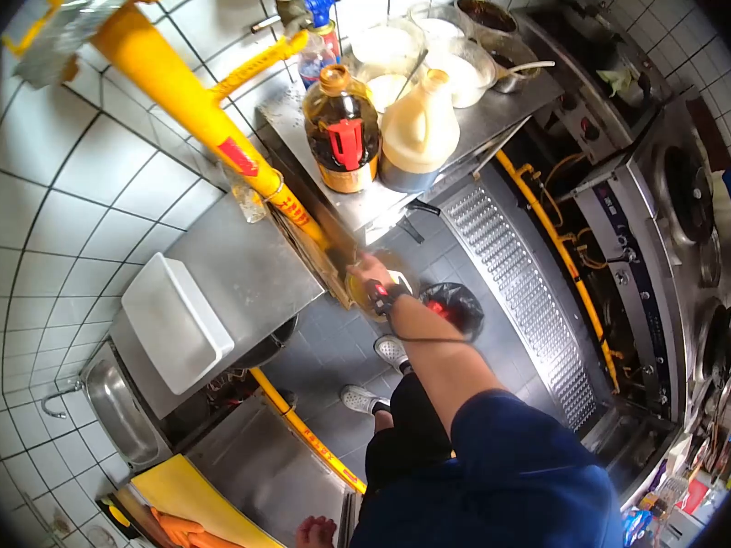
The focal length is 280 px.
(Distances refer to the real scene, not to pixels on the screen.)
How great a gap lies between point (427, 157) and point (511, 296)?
3.708ft

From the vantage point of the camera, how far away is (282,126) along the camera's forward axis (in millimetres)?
542

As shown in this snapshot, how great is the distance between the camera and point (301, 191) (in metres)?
0.83

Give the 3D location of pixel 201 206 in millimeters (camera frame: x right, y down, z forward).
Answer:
(-369, -151, 541)

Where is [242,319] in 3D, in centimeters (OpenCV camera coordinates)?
(-25.2, 9.5, 53.4)

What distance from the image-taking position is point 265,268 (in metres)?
0.54

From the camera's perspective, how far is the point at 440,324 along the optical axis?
448mm

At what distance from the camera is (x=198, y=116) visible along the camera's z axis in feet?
0.76

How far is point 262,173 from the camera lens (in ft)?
1.38

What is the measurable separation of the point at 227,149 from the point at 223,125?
0.04 m

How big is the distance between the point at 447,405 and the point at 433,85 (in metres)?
0.39

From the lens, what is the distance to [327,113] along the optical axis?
305 millimetres

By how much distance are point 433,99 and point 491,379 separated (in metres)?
0.35

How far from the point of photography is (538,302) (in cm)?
125.7

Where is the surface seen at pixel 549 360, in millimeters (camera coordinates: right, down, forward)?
(1001, 476, 1240)

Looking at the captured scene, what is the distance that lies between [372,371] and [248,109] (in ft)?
3.80

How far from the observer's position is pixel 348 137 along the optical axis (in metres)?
0.33

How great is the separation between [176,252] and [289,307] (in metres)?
0.33
